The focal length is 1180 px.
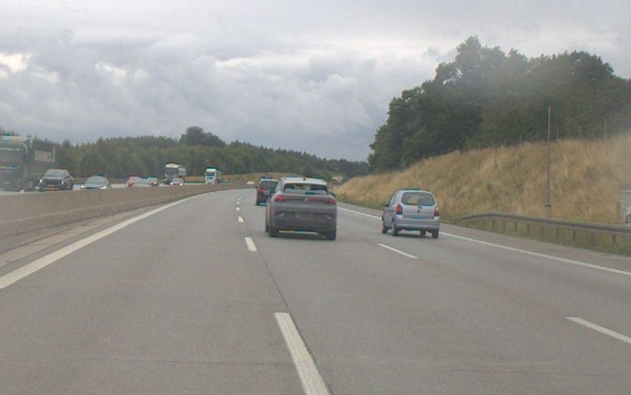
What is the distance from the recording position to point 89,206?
41.5 metres

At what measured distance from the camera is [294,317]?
13.3m

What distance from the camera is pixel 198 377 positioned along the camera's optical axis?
9.06 metres

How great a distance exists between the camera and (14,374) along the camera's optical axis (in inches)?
347

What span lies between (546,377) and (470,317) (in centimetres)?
421

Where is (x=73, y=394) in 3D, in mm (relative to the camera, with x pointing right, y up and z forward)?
(-1675, -1301, 8136)

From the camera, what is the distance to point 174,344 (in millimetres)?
10659

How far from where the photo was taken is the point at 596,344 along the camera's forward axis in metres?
11.9

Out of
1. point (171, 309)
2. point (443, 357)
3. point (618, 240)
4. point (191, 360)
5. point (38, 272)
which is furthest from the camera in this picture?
point (618, 240)

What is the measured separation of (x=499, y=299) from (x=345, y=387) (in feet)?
25.8

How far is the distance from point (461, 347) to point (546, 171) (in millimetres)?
57685

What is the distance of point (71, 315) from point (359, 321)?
3.14 meters

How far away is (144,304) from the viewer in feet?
45.8

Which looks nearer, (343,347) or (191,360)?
(191,360)

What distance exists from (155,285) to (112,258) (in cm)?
498

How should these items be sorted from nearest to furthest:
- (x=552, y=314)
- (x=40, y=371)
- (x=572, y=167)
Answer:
(x=40, y=371) → (x=552, y=314) → (x=572, y=167)

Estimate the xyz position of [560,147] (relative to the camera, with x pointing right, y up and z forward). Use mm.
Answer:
(14527, 2819, 71857)

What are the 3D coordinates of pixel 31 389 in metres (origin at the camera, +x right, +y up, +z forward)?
(-2.01, -1.30, 8.31)

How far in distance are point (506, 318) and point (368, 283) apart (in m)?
4.41

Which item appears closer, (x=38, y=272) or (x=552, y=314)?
(x=552, y=314)

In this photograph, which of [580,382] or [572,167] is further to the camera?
[572,167]

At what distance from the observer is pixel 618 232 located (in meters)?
35.6

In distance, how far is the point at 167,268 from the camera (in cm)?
1951
